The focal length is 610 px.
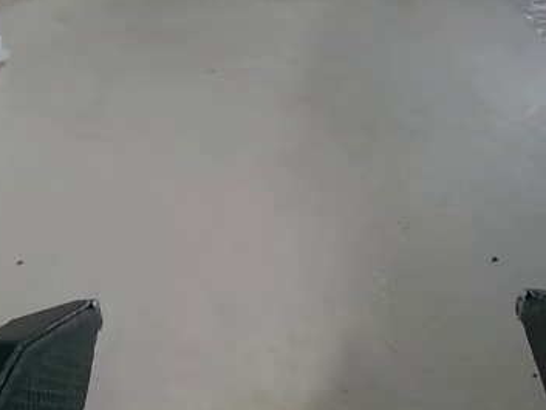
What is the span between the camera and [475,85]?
233mm

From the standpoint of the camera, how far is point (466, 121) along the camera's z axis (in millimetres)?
214

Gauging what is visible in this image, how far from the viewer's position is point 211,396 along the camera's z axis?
0.439 ft

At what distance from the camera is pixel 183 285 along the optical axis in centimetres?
16.3

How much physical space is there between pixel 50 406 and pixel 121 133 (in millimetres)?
164

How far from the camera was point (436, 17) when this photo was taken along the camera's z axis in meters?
0.285

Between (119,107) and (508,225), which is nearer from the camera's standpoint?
(508,225)

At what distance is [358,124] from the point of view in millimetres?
218

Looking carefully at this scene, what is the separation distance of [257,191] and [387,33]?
0.123 metres

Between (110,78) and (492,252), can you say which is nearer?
(492,252)

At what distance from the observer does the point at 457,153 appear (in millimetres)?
199

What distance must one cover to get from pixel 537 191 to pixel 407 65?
0.090m

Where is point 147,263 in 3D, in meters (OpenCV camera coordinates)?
(-0.036, 0.017, 0.172)

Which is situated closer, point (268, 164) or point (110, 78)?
point (268, 164)

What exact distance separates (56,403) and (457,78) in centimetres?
20.4

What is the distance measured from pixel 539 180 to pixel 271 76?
0.379ft

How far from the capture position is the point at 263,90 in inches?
9.63

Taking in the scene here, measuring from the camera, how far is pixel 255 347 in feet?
0.472

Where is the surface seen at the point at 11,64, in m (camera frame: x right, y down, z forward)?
(-0.122, -0.065, 0.290)

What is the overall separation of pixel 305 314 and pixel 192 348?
29 mm

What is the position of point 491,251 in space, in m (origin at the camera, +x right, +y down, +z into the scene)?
(0.058, 0.012, 0.162)

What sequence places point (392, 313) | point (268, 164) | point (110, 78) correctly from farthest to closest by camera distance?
point (110, 78) > point (268, 164) > point (392, 313)

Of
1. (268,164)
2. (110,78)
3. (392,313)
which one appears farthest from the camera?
(110,78)
